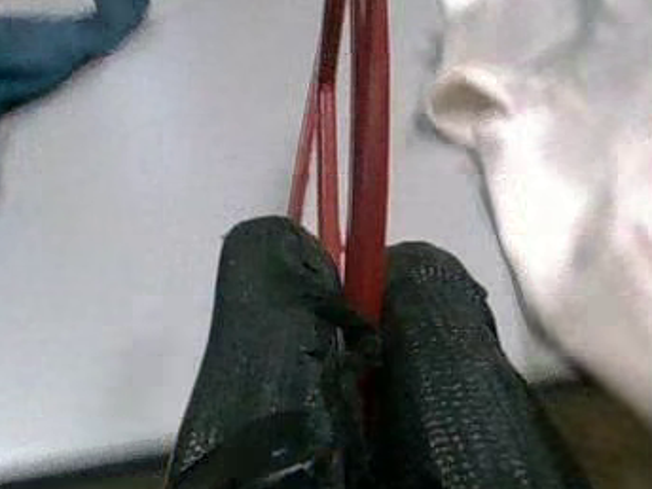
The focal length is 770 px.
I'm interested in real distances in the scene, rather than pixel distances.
Prompt: Give an estimate of the distance between the point at (624,383) and the point at (620,285).
Response: 3 cm

Prompt: Give an estimate of the distance between the point at (181,313) and the point at (16,86).
Response: 24 cm

Prompt: Give an estimate of the distance between the point at (651,215) and the point at (535,186).
Response: 6 cm

Prompt: Between the point at (16,86) and the point at (651,215), which is nearer the lens?
Response: the point at (651,215)

Prompt: So how far away from us is the point at (620,285) in this picture?
Response: 26 cm

